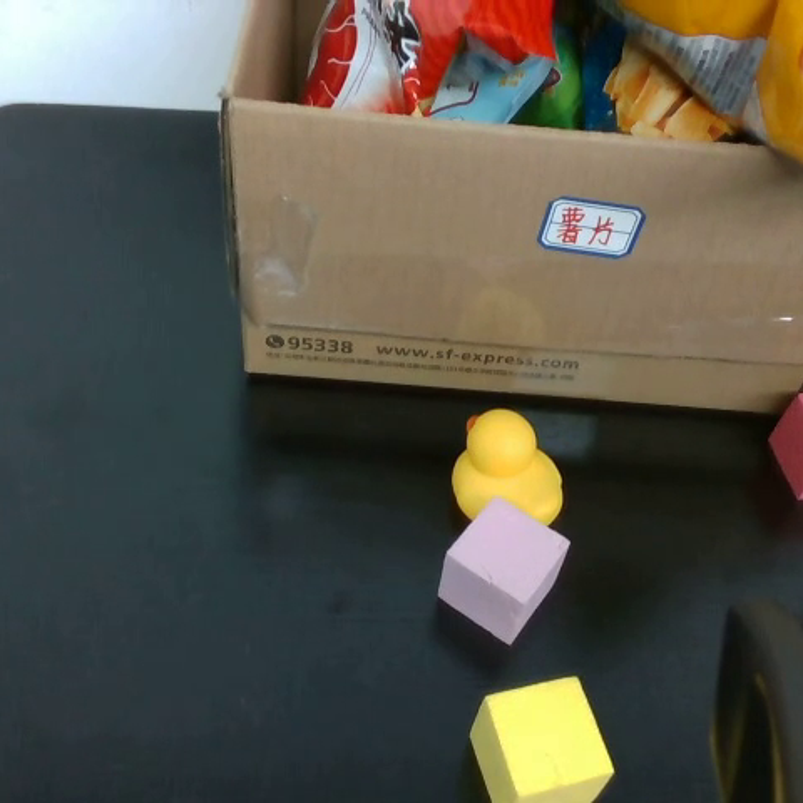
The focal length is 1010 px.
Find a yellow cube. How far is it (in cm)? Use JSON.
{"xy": [536, 736], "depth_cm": 35.3}
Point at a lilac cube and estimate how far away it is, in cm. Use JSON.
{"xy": [502, 567], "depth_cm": 39.8}
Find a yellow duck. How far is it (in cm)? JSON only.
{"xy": [502, 464], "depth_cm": 43.6}
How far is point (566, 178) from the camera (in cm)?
38.9
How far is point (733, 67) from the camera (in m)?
0.410
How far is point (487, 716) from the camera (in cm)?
36.3
